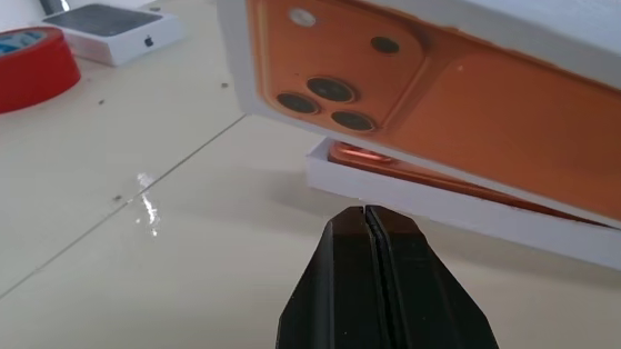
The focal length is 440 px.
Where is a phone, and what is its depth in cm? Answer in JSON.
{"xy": [347, 155], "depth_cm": 23.4}
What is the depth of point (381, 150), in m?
0.18
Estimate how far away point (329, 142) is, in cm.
25.1
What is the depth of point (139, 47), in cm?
47.4
